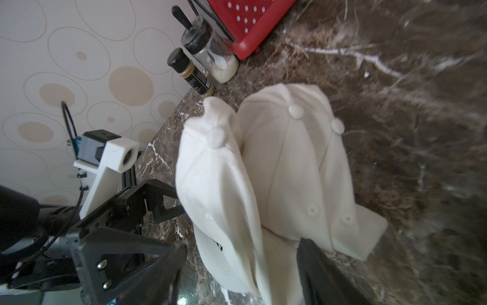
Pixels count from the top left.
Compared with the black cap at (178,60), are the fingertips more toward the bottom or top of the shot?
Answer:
bottom
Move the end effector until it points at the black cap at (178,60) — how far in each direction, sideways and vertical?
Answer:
12.8 cm to the left, 8.7 cm up
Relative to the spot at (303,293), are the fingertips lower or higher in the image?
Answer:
higher
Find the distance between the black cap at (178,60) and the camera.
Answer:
33.2 cm
